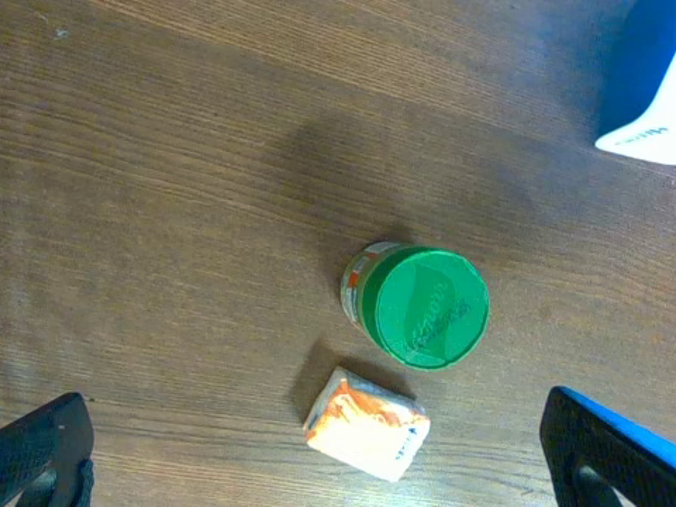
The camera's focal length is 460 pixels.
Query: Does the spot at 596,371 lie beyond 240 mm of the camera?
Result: Yes.
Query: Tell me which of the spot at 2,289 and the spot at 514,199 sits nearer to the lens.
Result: Should be the spot at 2,289.
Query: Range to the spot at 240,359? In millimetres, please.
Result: Maybe 310 mm.
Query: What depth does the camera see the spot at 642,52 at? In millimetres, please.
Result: The spot at 642,52 sits about 321 mm away.
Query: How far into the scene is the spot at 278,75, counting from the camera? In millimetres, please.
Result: Close to 303 mm.
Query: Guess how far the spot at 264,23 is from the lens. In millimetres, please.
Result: Depth: 298 mm.
